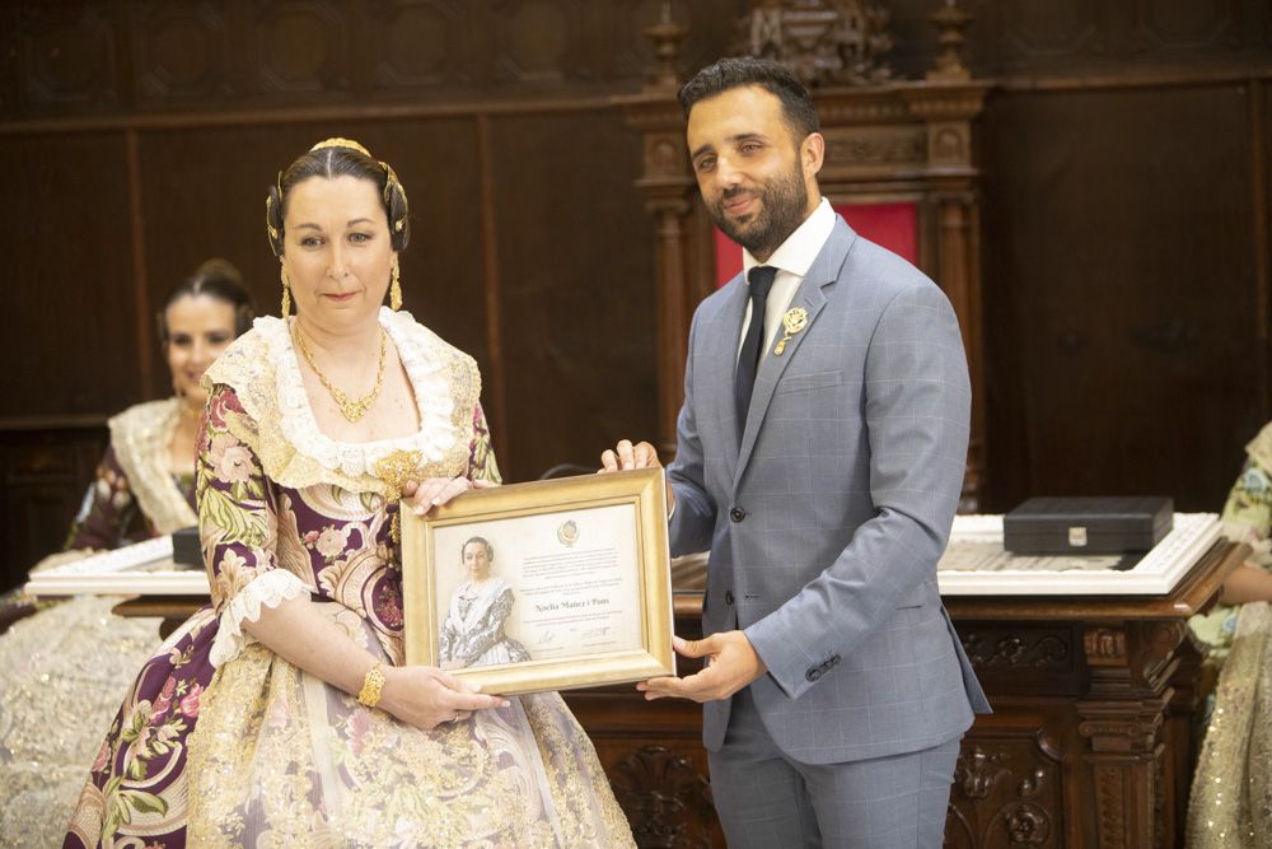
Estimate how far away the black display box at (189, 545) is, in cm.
376.8
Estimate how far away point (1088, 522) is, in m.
3.480
